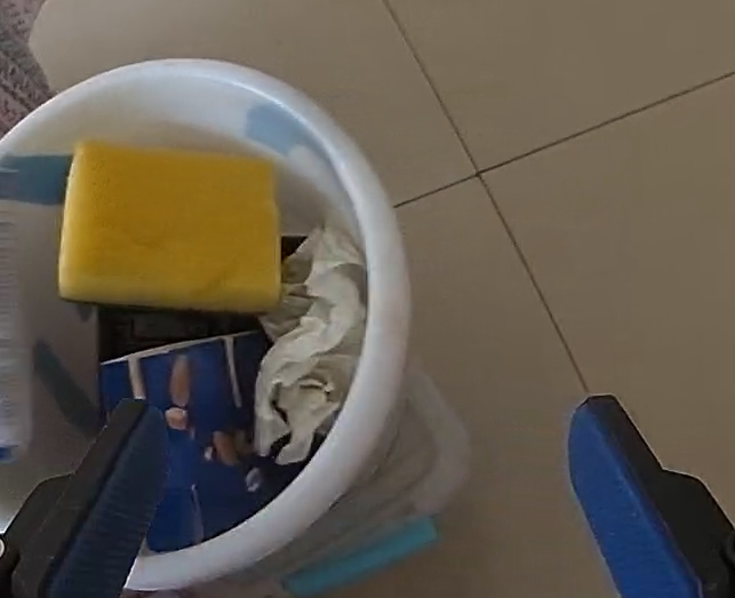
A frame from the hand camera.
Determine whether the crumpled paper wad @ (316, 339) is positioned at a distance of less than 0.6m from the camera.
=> Yes.
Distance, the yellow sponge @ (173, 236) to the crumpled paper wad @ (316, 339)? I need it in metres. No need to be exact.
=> 0.07m.
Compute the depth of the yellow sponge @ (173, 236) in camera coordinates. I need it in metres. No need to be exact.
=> 0.26m.
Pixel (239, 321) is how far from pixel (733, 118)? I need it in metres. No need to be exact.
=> 0.50m.
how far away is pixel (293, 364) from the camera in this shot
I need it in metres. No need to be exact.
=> 0.26m.
